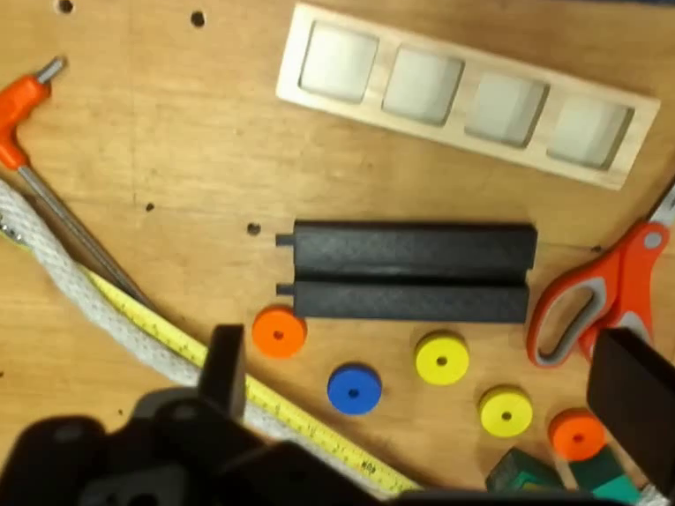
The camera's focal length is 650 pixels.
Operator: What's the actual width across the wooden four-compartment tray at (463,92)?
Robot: 56 mm
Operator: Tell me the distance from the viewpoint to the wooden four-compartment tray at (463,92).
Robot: 385 mm
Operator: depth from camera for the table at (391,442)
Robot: 484 mm
